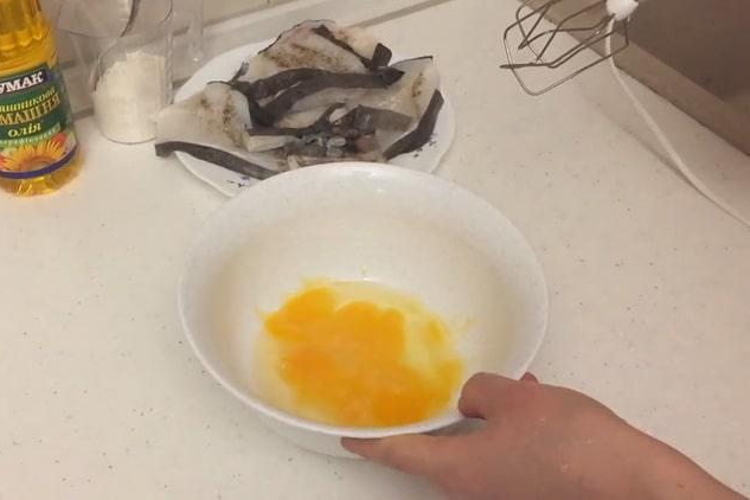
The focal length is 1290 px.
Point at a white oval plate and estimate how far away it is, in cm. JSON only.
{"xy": [243, 183], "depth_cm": 101.3}
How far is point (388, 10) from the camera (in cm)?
120.9
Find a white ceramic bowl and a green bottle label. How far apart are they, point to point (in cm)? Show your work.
White ceramic bowl: pixel (346, 249), depth ≈ 96.8 cm
Green bottle label: pixel (21, 122), depth ≈ 94.4 cm
Difference across the image ≈ 25.6 cm
Depth difference = 96.8 - 94.4 = 2.4 cm
Distance = sqrt(difference across the image^2 + depth difference^2) = sqrt(25.6^2 + 2.4^2) = 25.7 cm
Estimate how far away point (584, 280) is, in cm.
97.5
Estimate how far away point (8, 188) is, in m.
1.016
